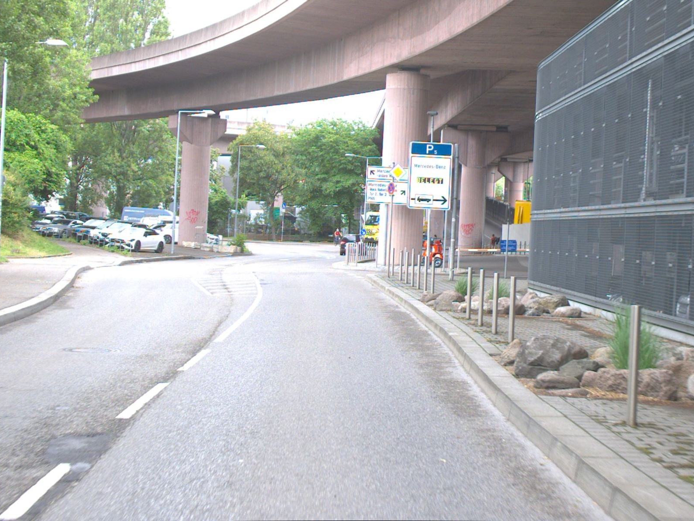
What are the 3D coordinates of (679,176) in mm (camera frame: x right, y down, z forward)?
(5368, -1351, 24012)

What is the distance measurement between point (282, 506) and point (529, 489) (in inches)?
71.5

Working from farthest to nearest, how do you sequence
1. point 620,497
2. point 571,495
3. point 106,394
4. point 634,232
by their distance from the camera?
1. point 634,232
2. point 106,394
3. point 571,495
4. point 620,497

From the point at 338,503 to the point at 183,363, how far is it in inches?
370

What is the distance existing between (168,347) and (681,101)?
9603 millimetres

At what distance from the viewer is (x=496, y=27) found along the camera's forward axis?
52.0m

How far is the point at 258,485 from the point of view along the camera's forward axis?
30.4 ft

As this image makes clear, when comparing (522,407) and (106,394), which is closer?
(522,407)

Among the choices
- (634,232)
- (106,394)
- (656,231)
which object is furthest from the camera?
(634,232)

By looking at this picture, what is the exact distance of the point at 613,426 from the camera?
11.3 m

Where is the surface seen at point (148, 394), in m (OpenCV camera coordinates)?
(-1.92, 1.28, 14.36)

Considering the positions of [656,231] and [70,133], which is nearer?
[656,231]

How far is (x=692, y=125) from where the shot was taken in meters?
23.1

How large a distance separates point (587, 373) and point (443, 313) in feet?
42.7

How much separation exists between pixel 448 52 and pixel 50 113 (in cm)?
2224

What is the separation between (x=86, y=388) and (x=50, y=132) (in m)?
58.7

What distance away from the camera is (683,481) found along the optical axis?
8.78 meters

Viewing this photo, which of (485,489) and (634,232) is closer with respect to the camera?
(485,489)

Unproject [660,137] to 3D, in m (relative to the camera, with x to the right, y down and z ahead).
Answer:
(5.38, -2.09, 25.43)

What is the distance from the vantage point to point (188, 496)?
8.84 meters

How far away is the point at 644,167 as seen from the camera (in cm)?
2666

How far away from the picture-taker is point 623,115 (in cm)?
2906

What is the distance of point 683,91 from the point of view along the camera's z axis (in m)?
24.1
